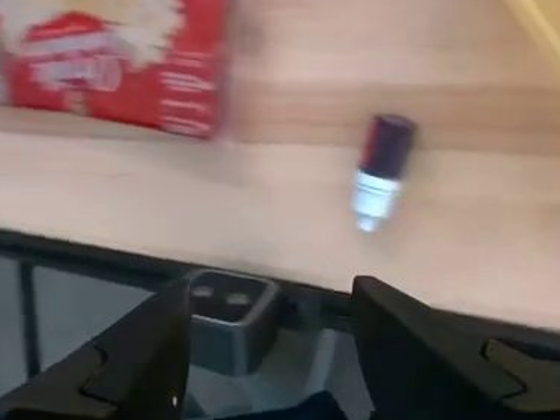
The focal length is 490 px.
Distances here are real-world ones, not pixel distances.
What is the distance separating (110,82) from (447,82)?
0.505 feet

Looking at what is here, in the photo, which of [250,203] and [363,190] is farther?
[250,203]

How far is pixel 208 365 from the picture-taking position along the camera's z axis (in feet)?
0.695

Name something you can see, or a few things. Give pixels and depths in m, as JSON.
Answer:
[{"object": "small dark-capped bottle", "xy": [381, 166], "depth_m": 0.206}, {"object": "red packet", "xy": [106, 29], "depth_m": 0.229}]

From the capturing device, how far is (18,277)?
0.313m

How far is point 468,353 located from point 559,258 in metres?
0.158

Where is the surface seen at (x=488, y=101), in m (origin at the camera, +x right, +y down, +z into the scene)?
(0.082, -0.043, 0.203)

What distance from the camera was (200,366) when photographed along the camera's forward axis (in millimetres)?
213

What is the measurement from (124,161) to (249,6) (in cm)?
10.6

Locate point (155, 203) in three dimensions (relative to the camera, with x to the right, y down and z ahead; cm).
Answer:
(-6.9, -0.3, 26.6)

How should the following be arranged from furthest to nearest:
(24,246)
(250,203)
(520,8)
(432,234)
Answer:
1. (24,246)
2. (250,203)
3. (432,234)
4. (520,8)

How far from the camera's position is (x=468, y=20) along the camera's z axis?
0.199 meters

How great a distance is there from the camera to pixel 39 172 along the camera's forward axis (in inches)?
11.38

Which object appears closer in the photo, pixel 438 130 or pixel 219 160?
pixel 438 130

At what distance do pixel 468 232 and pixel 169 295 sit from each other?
0.159 metres

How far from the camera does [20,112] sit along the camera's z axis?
0.931 feet

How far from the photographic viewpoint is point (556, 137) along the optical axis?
0.198m

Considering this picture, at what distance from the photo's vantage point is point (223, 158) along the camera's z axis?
0.246 metres
